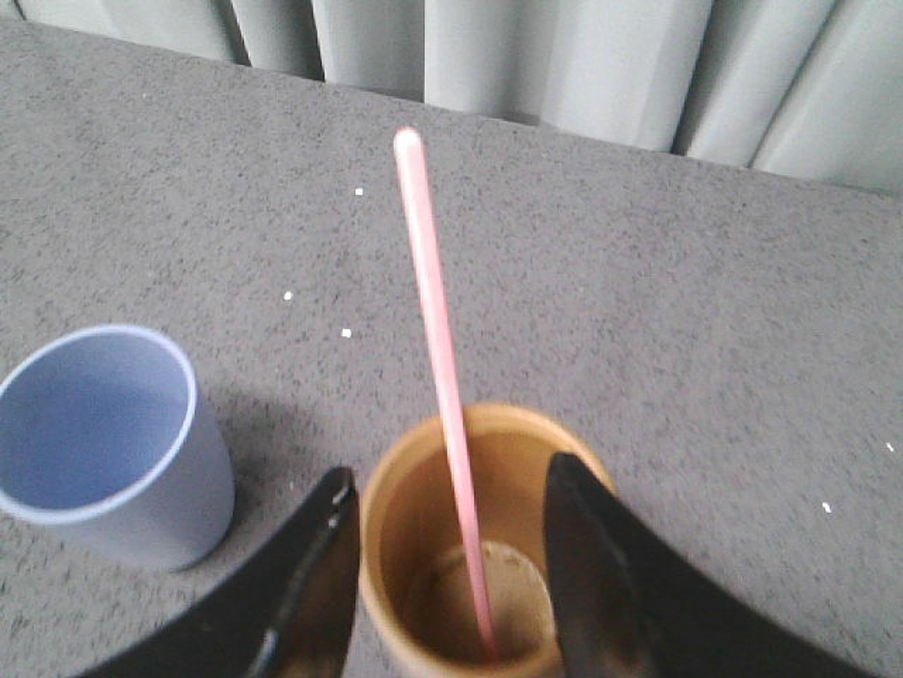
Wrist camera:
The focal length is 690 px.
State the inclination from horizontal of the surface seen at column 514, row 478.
around 86 deg

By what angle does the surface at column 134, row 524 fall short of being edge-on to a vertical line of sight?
around 4 deg

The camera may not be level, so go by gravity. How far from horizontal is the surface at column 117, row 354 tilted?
around 80 deg

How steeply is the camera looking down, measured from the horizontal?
around 56 deg

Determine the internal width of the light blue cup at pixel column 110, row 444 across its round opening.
around 71 mm

